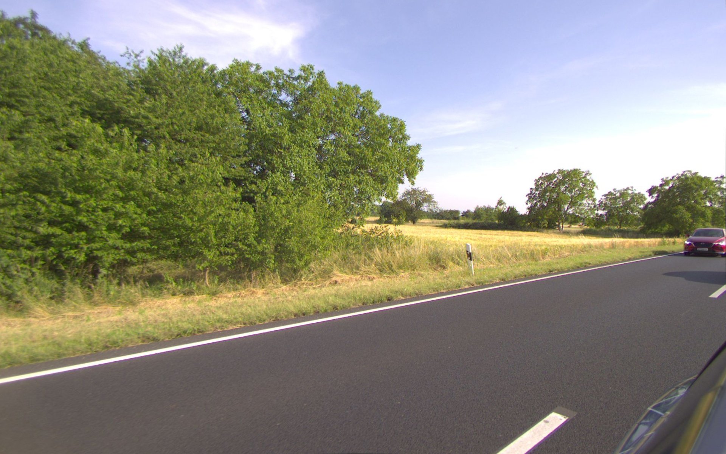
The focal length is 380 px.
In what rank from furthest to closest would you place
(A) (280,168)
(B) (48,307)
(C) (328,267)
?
(A) (280,168) → (C) (328,267) → (B) (48,307)

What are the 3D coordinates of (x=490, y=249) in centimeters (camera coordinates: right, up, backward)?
(626, -122, -1780)

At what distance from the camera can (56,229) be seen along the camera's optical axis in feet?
27.1

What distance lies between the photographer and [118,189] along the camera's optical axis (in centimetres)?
949

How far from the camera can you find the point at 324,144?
73.2ft

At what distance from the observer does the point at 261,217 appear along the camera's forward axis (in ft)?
35.8

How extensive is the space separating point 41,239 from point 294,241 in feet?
19.6

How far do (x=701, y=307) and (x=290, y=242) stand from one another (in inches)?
403

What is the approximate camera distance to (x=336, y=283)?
11.8 meters

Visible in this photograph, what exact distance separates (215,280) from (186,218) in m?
2.30

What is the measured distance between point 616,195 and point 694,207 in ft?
57.7

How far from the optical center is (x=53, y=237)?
902cm

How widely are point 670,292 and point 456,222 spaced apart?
6685 cm

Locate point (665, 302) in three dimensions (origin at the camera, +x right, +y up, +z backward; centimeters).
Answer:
(595, -149, -727)

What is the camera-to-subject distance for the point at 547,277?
10708mm

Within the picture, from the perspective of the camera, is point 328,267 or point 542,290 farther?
point 328,267

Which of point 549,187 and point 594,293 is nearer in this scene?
point 594,293

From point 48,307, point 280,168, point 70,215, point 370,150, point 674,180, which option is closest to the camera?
point 48,307

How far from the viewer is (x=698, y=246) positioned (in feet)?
66.4

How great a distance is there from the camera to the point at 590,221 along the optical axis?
61.3 metres

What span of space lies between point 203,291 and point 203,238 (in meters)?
1.34

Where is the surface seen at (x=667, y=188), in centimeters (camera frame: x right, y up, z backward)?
(4337, 465, -5270)

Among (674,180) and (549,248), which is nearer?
(549,248)
